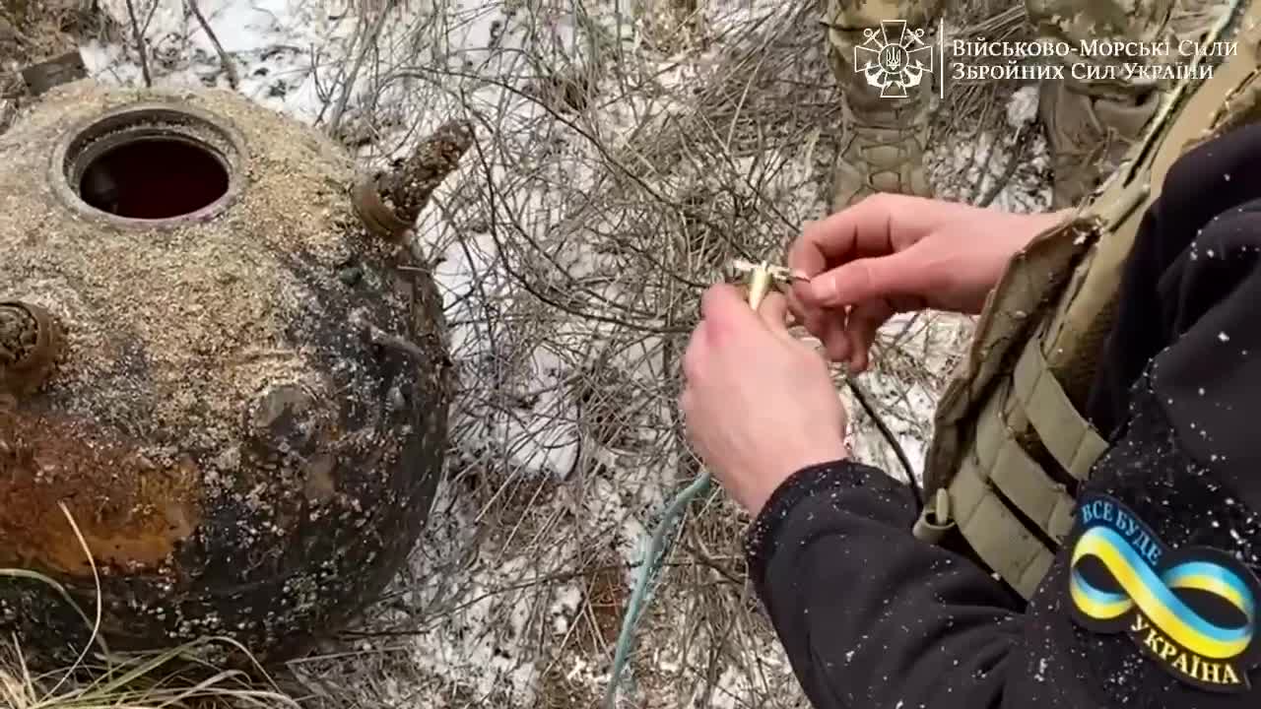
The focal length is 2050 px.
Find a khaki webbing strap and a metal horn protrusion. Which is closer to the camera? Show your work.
Khaki webbing strap: at (998, 534), depth ≈ 170.4 cm
Metal horn protrusion: at (411, 182), depth ≈ 216.8 cm
Depths: 170.4 < 216.8
Closer to the camera: khaki webbing strap
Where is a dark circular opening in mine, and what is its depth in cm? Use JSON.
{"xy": [154, 178], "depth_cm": 228.9}
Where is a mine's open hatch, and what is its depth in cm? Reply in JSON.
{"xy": [150, 164], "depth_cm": 227.2}
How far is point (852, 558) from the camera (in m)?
1.61
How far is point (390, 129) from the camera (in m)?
3.24
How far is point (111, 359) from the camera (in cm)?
207.3
